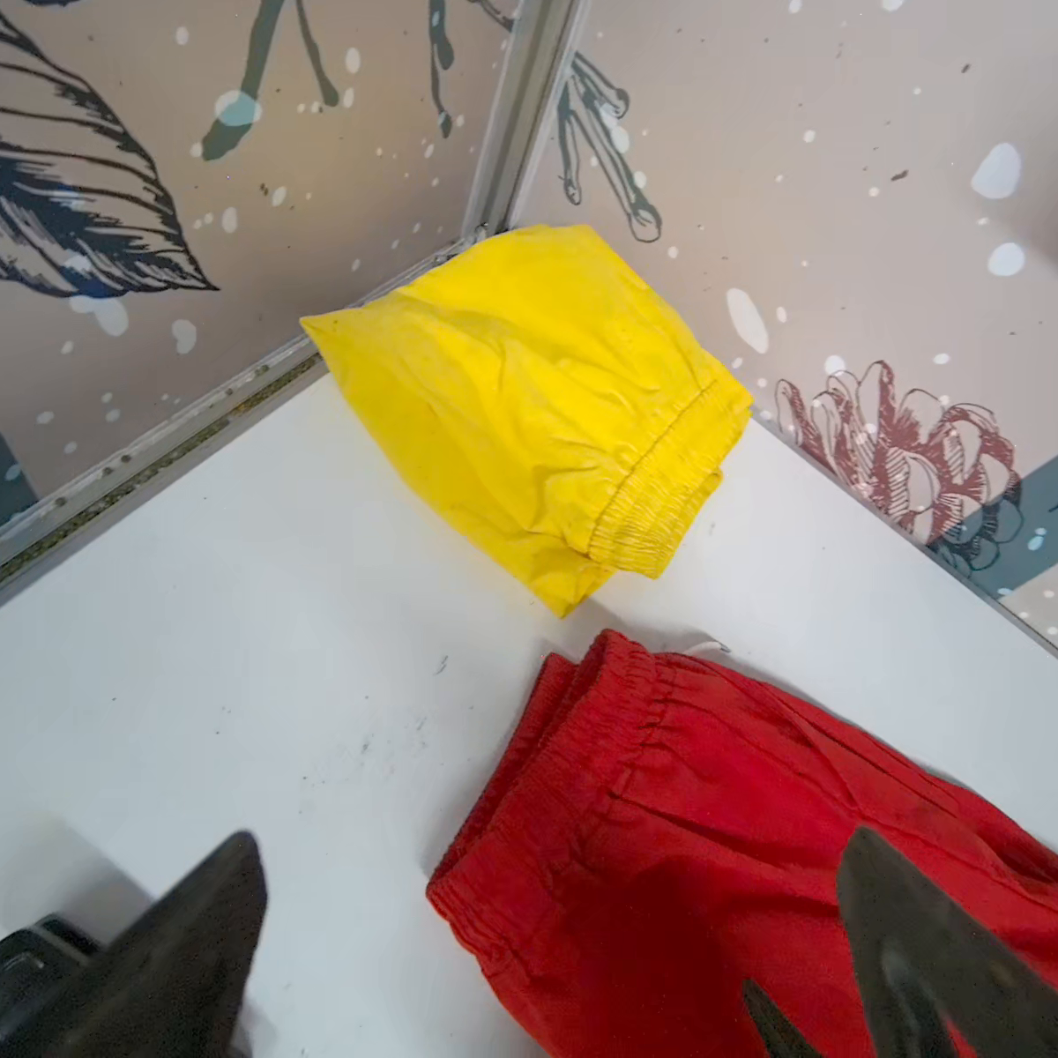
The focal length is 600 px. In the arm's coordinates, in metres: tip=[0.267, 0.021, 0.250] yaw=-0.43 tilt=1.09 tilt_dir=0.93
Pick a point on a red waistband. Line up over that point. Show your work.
Red waistband: at (612, 706)
Where the gripper would land: (357, 911)
Offset right in the picture ≈ 0.116 m
Offset up in the picture ≈ 0.088 m
Picture right, in the arm's axes = (cos(yaw), sin(yaw)) = (cos(-0.43), sin(-0.43)) = (0.909, -0.417)
Picture up, in the arm's axes = (-sin(yaw), cos(yaw)) = (0.417, 0.909)
Move = offset right × picture right + offset up × picture up = 0.116 × (0.909, -0.417) + 0.088 × (0.417, 0.909) = (0.142, 0.032) m
Target = tip + move = (0.267, 0.021) + (0.142, 0.032) = (0.409, 0.053) m
Length of the move = √(0.142² + 0.032²) = 0.146 m
Lined up before the move (within 0.02 m)? 0.146 ≥ 0.02, so no
